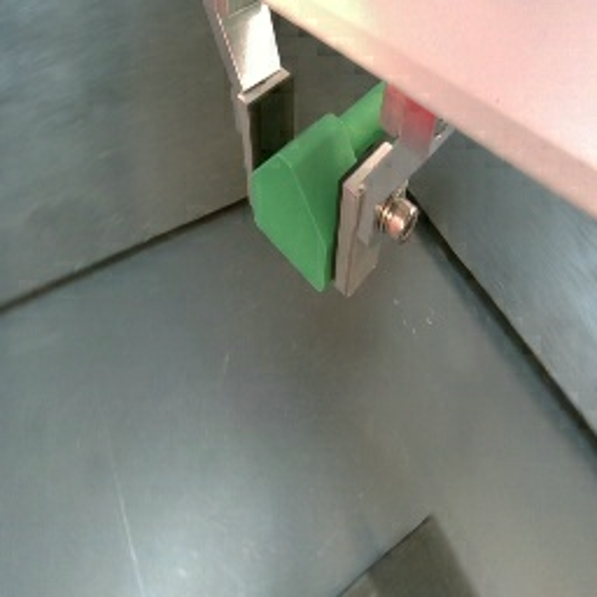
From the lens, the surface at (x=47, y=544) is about 18.4 centimetres away.
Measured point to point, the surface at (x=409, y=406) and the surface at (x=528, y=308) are 9.5 centimetres apart.
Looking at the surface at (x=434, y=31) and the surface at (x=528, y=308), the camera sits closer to the surface at (x=434, y=31).
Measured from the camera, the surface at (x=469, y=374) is 23.6 centimetres away.
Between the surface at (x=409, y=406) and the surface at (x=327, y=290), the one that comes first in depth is the surface at (x=409, y=406).
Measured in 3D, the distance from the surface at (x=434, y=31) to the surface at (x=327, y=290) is 19.3 centimetres.
